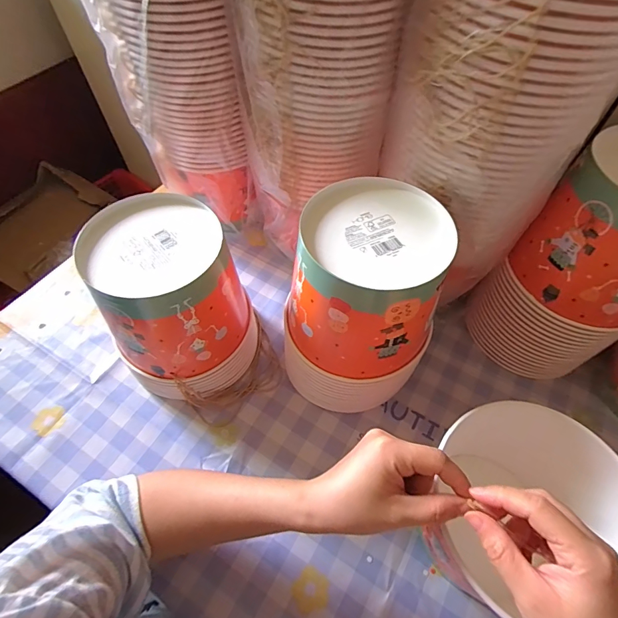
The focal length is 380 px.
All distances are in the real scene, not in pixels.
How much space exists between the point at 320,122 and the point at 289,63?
54 millimetres

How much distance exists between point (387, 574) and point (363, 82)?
465 mm

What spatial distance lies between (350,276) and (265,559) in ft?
0.979

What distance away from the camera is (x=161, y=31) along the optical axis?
36.4 centimetres

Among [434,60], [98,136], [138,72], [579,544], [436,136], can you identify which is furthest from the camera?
[98,136]

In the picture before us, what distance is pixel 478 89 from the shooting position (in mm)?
272

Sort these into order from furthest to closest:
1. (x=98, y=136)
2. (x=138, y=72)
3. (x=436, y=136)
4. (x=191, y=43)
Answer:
(x=98, y=136) > (x=138, y=72) > (x=191, y=43) > (x=436, y=136)

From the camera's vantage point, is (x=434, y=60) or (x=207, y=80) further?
(x=207, y=80)

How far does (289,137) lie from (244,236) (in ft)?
0.792

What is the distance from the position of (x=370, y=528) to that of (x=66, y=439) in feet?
1.207

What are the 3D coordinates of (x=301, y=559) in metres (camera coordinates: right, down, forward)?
(-0.008, 0.252, 0.383)

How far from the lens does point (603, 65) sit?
0.249 metres

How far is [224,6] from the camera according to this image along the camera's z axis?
357mm

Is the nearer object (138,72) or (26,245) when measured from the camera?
(138,72)

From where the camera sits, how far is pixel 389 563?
0.384 metres

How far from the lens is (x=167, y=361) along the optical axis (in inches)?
15.35

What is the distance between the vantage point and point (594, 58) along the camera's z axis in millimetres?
247

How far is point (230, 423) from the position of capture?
1.493 ft

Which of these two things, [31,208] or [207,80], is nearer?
[207,80]

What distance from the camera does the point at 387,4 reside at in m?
0.292

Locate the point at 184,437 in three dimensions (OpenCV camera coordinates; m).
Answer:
(-0.146, 0.150, 0.445)

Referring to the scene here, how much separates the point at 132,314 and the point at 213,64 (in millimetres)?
268

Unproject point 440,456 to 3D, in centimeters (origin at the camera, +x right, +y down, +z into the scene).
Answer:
(9.1, 10.1, 26.2)
